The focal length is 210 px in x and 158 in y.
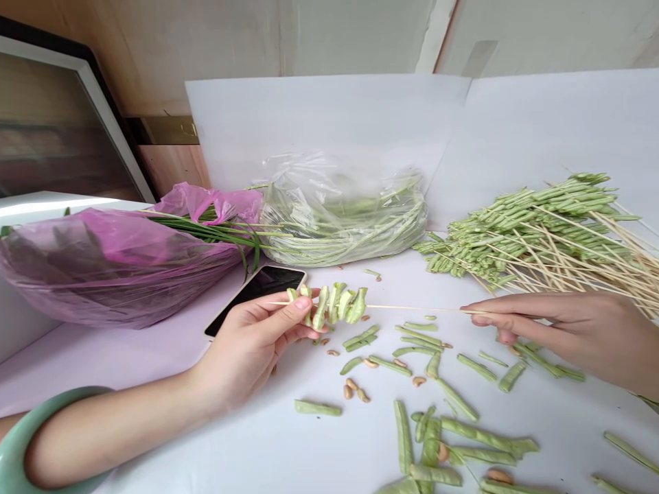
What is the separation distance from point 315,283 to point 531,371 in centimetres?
25.1

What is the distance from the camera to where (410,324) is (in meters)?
0.273

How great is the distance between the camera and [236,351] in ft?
0.471

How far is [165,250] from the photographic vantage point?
17.5cm

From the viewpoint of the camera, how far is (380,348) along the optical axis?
0.242m

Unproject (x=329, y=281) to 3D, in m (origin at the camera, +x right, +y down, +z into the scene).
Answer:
(-0.002, 0.073, 0.344)

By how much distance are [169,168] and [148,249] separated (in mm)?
506

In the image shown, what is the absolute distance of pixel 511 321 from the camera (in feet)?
0.647

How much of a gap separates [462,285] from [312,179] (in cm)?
31.5

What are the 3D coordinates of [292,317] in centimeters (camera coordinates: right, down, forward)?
(-3.0, 7.4, 16.8)

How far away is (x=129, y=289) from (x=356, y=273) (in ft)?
0.974

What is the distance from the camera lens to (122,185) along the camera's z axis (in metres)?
0.468

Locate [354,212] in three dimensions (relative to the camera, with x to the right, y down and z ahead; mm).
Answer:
(48, -93, 441)

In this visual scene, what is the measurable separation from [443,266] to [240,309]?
1.082 ft

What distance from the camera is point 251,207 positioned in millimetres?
322

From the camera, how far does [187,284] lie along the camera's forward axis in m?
0.236

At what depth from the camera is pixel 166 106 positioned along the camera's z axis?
1.365 feet
